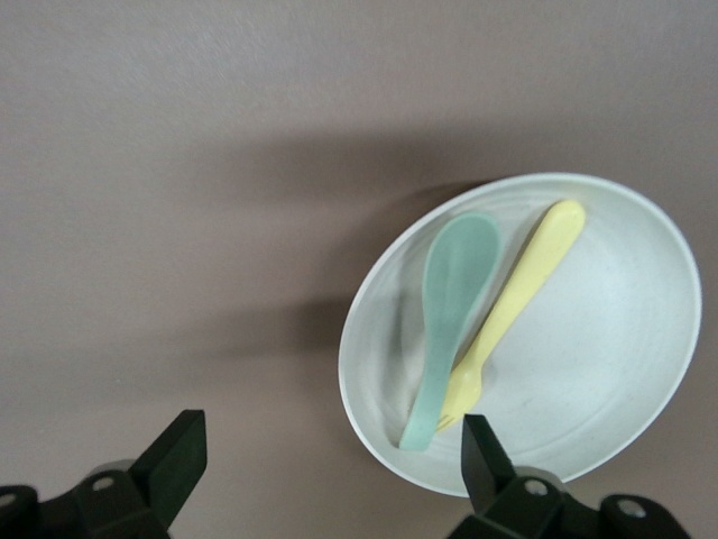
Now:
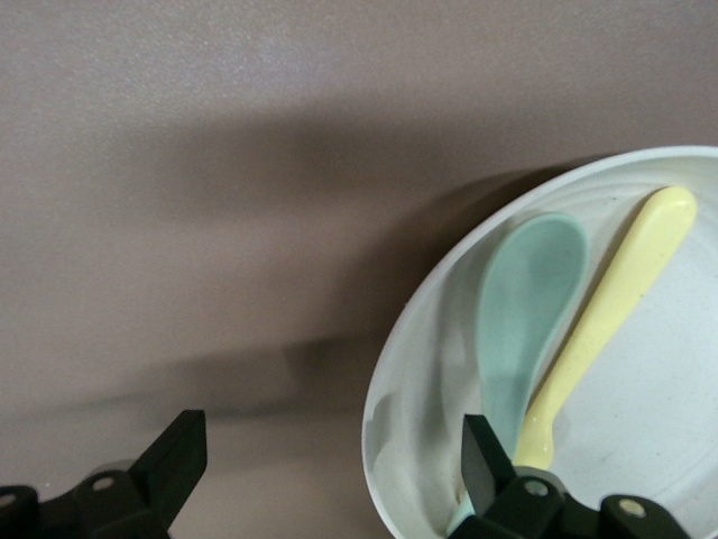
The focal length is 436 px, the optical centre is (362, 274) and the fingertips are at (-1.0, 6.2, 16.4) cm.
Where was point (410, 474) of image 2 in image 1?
[374, 397]
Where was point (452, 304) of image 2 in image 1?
[409, 273]
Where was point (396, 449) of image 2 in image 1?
[365, 376]
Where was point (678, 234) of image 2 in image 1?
[572, 234]
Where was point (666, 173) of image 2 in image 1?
[563, 190]
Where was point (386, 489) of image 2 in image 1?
[355, 403]
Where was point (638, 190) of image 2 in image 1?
[545, 201]
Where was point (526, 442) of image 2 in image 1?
[459, 382]
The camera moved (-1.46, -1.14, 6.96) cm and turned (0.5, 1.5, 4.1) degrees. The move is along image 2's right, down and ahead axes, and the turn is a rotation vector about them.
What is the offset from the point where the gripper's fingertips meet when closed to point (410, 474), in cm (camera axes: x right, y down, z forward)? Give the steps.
Match in image 1: (374, 397)
Lens distortion: small
With the camera's turn undone = (374, 397) rotated by (-0.5, -1.5, -4.1) degrees = (372, 400)
Parallax in y = 400 − 474 = -74 px
Pixels from centre = 400 − 274 = 126 px
Depth = (focal length × move down − pixels from centre × move ahead) ÷ parallax = (436 × (-1.14) − 126 × 6.96) ÷ (-74) = (-497.04 − 876.96) ÷ (-74) = -1374 ÷ (-74) = 18.6 cm
Right of the camera = (x − centre x) × depth ÷ focal length = (410 − 362) × 18.6 ÷ 436 = 2.0 cm
Down from the camera = (y − centre y) × depth ÷ focal length = (474 − 274) × 18.6 ÷ 436 = 8.5 cm
Offset = (right, down, depth) − fingertips = (2.0, 8.5, 18.6) − (-1.0, 6.2, 16.4) = (3.0, 2.3, 2.2) cm
Is that point where the fingertips would close? no
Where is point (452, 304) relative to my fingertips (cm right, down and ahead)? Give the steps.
Match in image 1: (409, 273)
Lens distortion: small
With the camera's turn undone = (409, 273) rotated by (-0.5, -1.5, -4.1) degrees = (397, 274)
Parallax in x = 397 − 452 = -55 px
Pixels from centre = 397 − 362 = 35 px
Depth = (focal length × move right − pixels from centre × move ahead) ÷ parallax = (436 × (-1.46) − 35 × 6.96) ÷ (-55) = (-636.56 − 243.6) ÷ (-55) = -880.16 ÷ (-55) = 16.0 cm
Right of the camera = (x − centre x) × depth ÷ focal length = (452 − 362) × 16.0 ÷ 436 = 3.3 cm
Down from the camera = (y − centre y) × depth ÷ focal length = (304 − 274) × 16.0 ÷ 436 = 1.1 cm
Offset = (right, down, depth) − fingertips = (3.3, 1.1, 16.0) − (-1.0, 6.2, 16.4) = (4.3, -5.1, -0.4) cm
Is that point where the fingertips would close? no
